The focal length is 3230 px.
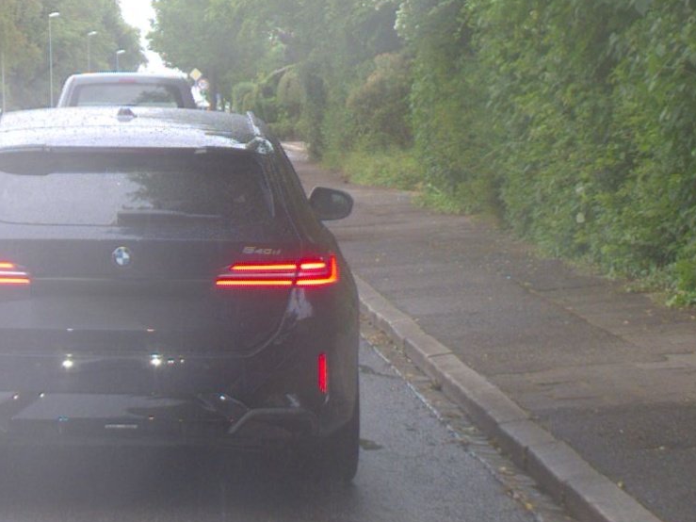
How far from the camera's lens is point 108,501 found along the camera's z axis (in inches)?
459

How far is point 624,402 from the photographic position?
1574cm

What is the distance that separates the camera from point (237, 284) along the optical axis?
11738 mm

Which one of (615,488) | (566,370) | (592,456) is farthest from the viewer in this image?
(566,370)

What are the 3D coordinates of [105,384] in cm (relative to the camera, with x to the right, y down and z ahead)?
(-87, 44, 1161)

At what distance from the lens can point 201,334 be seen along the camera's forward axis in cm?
1166

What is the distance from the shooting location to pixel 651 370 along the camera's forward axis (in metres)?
17.2

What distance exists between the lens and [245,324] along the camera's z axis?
1169cm

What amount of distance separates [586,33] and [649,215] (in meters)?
1.47

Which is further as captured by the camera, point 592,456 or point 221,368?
point 592,456

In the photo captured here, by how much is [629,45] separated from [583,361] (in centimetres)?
609

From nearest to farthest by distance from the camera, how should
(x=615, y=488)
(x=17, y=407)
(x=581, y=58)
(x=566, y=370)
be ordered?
(x=17, y=407), (x=615, y=488), (x=566, y=370), (x=581, y=58)

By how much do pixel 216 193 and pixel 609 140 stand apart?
1234cm

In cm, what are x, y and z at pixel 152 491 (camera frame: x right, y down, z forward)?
(-71, 82, 1163)

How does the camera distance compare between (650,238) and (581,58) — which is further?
(581,58)

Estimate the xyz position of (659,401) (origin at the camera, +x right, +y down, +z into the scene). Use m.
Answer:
(1.50, 0.67, 15.70)

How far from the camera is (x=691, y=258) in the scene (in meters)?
23.5

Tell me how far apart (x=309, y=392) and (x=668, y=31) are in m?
10.8

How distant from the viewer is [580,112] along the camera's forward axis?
2577 centimetres

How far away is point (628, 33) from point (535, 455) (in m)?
9.57

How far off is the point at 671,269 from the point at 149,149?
1228 cm

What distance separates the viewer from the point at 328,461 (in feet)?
38.5

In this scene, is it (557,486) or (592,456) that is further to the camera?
(592,456)
